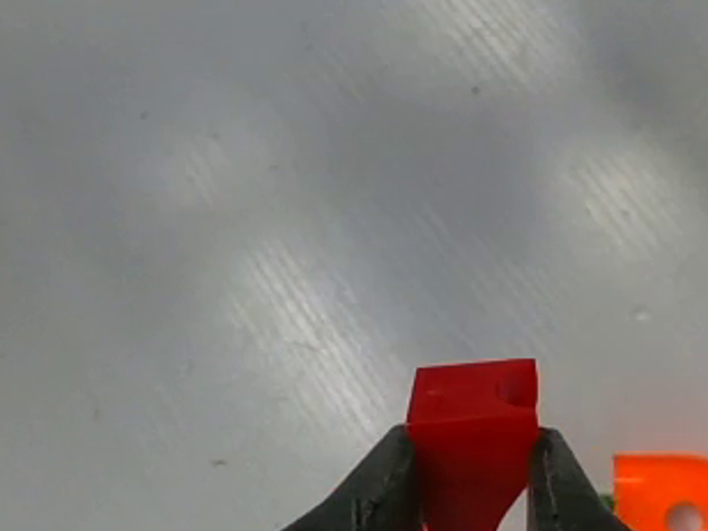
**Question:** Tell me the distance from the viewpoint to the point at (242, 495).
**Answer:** That's 0.364 m.

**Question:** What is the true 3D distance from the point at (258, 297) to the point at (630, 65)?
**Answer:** Somewhere around 0.173 m.

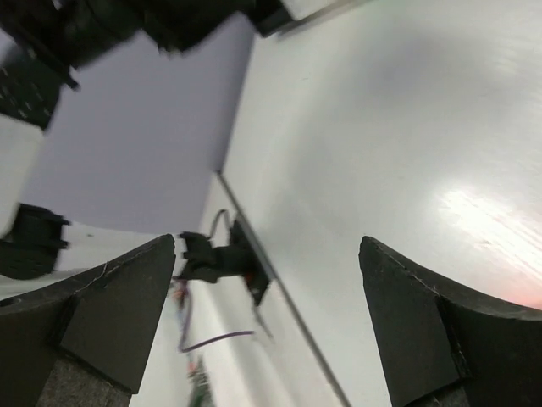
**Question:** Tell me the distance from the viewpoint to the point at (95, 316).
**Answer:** That's 0.087 m.

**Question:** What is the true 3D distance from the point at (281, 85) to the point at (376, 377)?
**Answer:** Somewhere around 0.466 m.

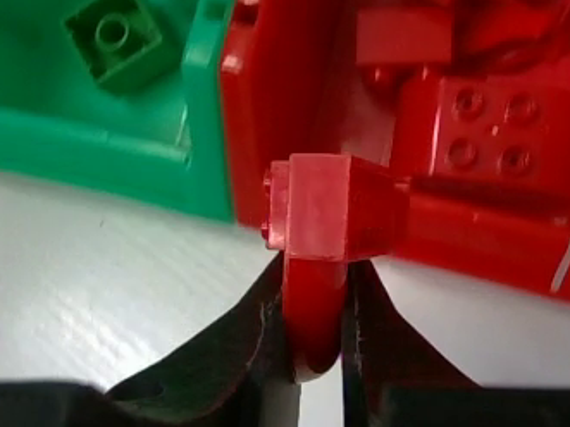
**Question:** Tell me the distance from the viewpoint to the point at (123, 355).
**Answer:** That's 0.266 m.

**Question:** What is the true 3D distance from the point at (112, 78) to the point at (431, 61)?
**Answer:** Somewhere around 0.120 m.

